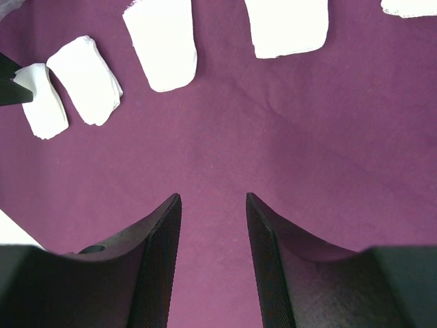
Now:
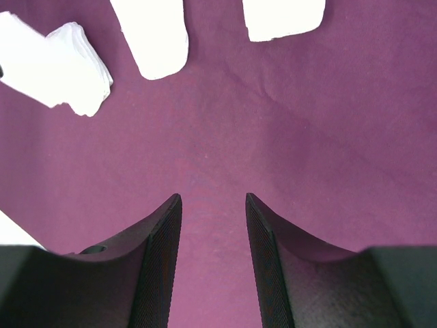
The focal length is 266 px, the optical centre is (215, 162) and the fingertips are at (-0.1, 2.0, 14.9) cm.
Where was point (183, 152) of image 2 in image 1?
[189, 162]
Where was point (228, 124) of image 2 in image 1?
[233, 135]
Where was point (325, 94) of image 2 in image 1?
[328, 109]
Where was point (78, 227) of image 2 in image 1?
[83, 233]
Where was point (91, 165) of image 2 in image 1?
[98, 172]
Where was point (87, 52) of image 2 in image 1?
[99, 64]
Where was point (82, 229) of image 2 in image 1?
[88, 235]
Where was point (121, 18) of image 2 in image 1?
[133, 34]
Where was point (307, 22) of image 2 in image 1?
[310, 41]
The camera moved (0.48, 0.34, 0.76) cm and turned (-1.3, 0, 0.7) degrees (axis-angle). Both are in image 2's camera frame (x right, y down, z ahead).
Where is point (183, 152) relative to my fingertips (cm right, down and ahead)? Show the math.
In image 1: (189, 162)
Lens distortion: small
With the camera's turn undone = (189, 162) rotated by (1.3, 0, -0.7) degrees = (189, 156)
Parallax in x = 189 - 183 = 6 px, too small to triangulate
Depth by eye ≈ 23.1 cm
Right of the camera = (x - centre x) * depth / focal length = (183 - 215) * 23.1 / 266 = -2.8 cm
Down from the camera = (y - centre y) * depth / focal length = (152 - 162) * 23.1 / 266 = -0.9 cm
Offset = (right, down, depth) - fingertips = (-2.8, -0.9, 23.1) - (-0.1, 2.0, 14.9) = (-2.7, -2.9, 8.2) cm
If I closed now, would that point be between the fingertips? no
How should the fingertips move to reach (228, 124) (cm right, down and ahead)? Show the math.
In image 1: (233, 135)
Lens distortion: small
With the camera's turn undone = (233, 135) rotated by (1.3, 0, -0.7) degrees = (233, 129)
Parallax in x = 233 - 228 = 5 px, too small to triangulate
Depth by eye ≈ 21.0 cm
Right of the camera = (x - centre x) * depth / focal length = (228 - 215) * 21.0 / 266 = 1.0 cm
Down from the camera = (y - centre y) * depth / focal length = (124 - 162) * 21.0 / 266 = -3.0 cm
Offset = (right, down, depth) - fingertips = (1.0, -3.0, 21.0) - (-0.1, 2.0, 14.9) = (1.1, -5.0, 6.1) cm
If I closed now, would that point be between the fingertips? no
